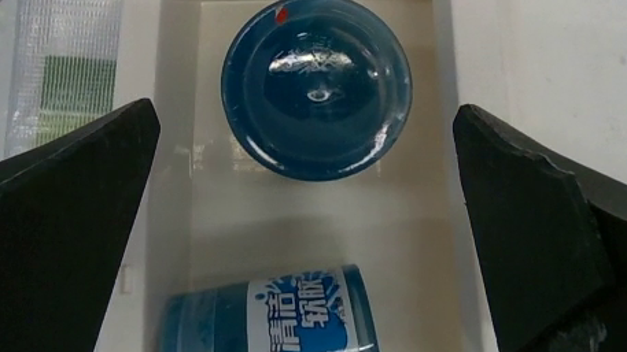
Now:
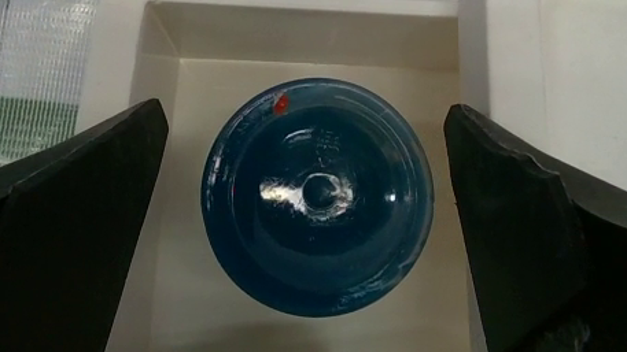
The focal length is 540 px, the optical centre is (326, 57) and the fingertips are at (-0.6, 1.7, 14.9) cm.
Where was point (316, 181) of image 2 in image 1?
[313, 76]
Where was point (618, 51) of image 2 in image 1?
out of view
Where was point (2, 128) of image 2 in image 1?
[55, 83]
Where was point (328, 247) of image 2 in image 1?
[327, 123]
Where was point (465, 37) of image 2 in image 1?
out of view
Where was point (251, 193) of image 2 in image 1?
[261, 85]
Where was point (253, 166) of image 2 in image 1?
[263, 64]
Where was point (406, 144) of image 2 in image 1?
[385, 40]
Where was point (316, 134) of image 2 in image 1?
[311, 39]
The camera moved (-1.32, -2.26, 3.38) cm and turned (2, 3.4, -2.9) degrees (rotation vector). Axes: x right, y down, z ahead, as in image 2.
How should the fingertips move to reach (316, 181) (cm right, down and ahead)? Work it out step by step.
In image 1: (313, 76)
Lens distortion: small
With the camera's turn undone = (313, 76) rotated by (-2, -3.4, 2.9) degrees = (279, 93)
Parallax in y = 93 - 181 = -88 px
Pixels from centre = 93 - 57 = 36 px
Depth = (focal length * move down - pixels from centre * move ahead) / parallax = (540 * (-2.26) - 36 * 3.38) / (-88) = (-1220.4 - 121.68) / (-88) = -1342.08 / (-88) = 15.3 cm
Right of the camera = (x - centre x) * depth / focal length = (316 - 326) * 15.3 / 540 = -0.3 cm
Down from the camera = (y - centre y) * depth / focal length = (181 - 57) * 15.3 / 540 = 3.5 cm
Offset = (right, down, depth) - fingertips = (-0.3, 3.5, 15.3) - (-0.6, 1.7, 14.9) = (0.3, 1.8, 0.4) cm
Between the fingers? maybe
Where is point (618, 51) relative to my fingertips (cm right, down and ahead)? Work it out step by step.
In image 1: out of view, so can't triangulate
Depth ~ 15.9 cm
Right of the camera = (x - centre x) * depth / focal length = (618 - 326) * 15.9 / 540 = 8.6 cm
Down from the camera = (y - centre y) * depth / focal length = (51 - 57) * 15.9 / 540 = -0.2 cm
Offset = (right, down, depth) - fingertips = (8.6, -0.2, 15.9) - (-0.6, 1.7, 14.9) = (9.2, -1.9, 1.0) cm
Between the fingers? no
